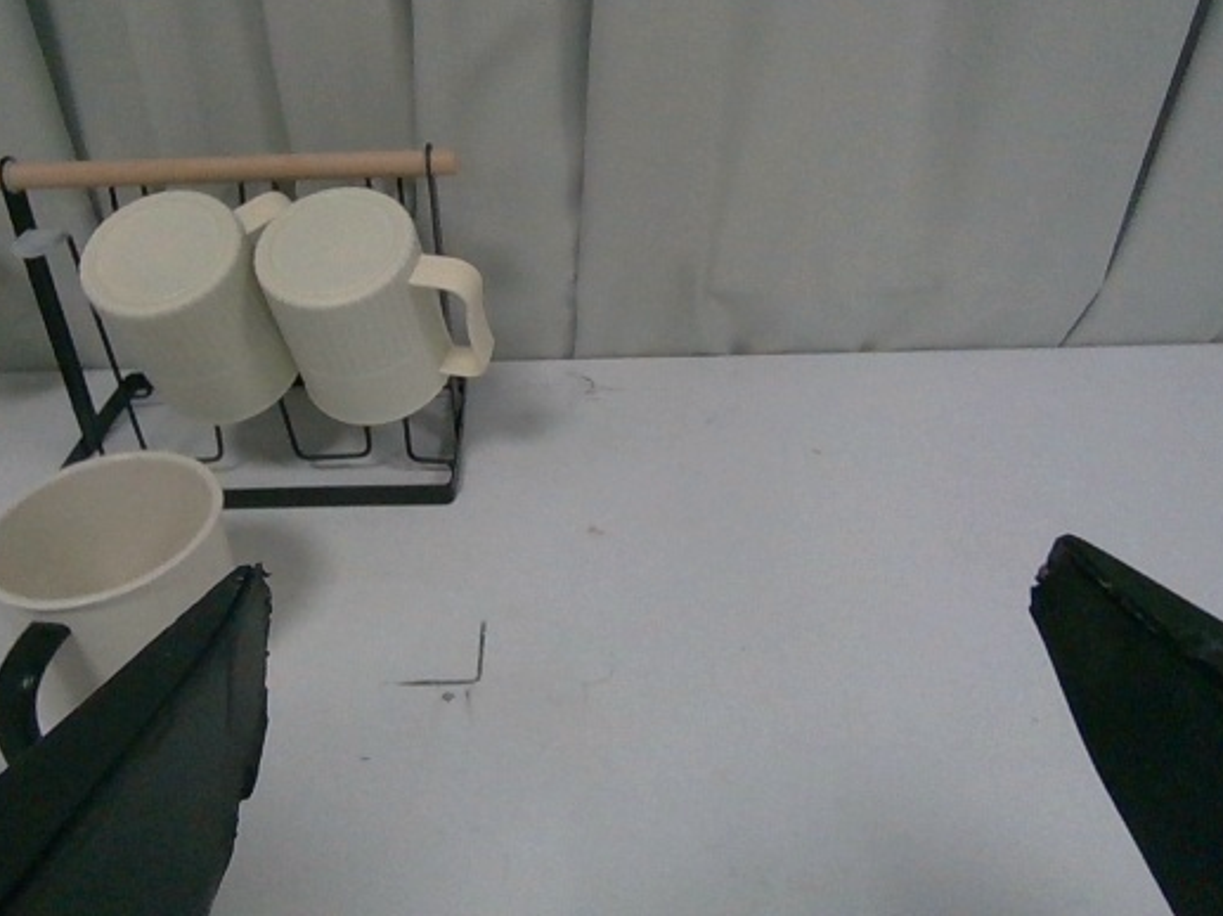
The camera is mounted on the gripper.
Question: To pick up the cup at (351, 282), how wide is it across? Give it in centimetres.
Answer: Around 8.6 cm across.

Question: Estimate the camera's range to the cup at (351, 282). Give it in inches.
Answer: Somewhere near 16.3 in.

